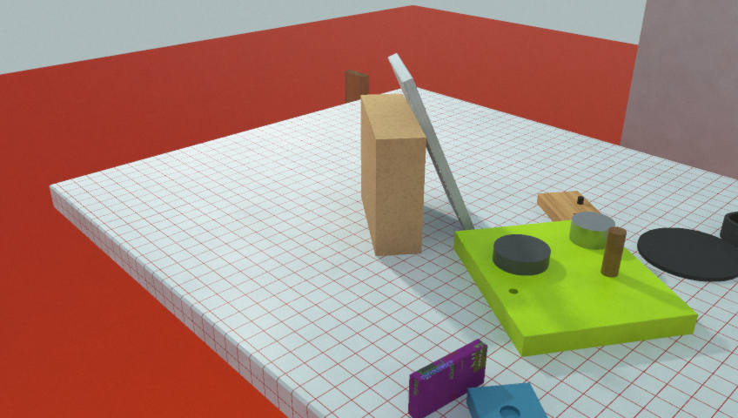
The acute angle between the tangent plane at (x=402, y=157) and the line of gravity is 0 deg.
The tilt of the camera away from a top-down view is 63 deg.
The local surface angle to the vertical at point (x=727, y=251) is 90 deg.
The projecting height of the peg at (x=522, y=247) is 1.3 centimeters.
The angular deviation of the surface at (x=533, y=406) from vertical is 90 deg.
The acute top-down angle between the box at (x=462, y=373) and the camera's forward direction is 53 deg.
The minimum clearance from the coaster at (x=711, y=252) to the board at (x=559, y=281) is 2.5 centimeters.
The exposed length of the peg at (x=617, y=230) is 4.0 centimeters.
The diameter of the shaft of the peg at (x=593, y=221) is 3.7 centimeters.
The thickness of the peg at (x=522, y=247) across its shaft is 4.8 centimeters.
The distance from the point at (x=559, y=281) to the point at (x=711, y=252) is 17.5 centimeters.
